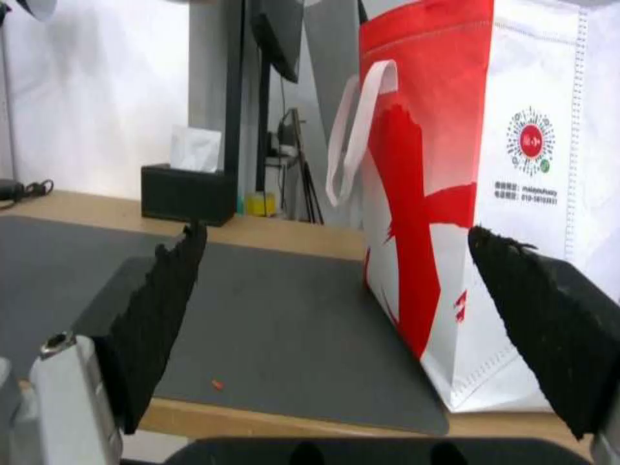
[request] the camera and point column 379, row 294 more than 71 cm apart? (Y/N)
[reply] N.
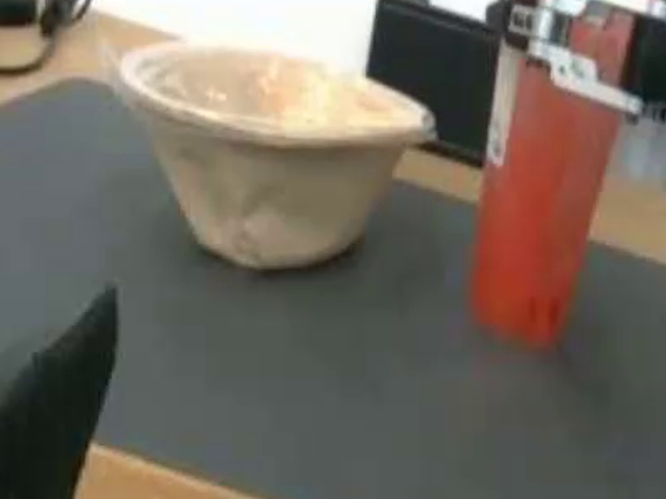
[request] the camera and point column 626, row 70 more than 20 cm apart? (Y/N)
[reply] Y.
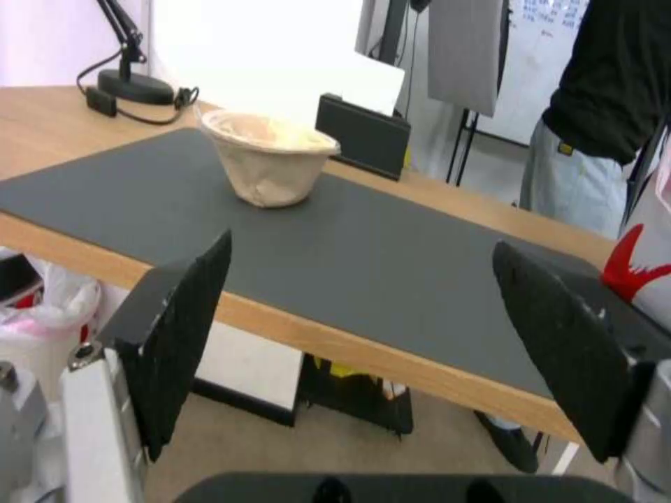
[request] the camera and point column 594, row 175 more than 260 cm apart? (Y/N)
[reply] N.
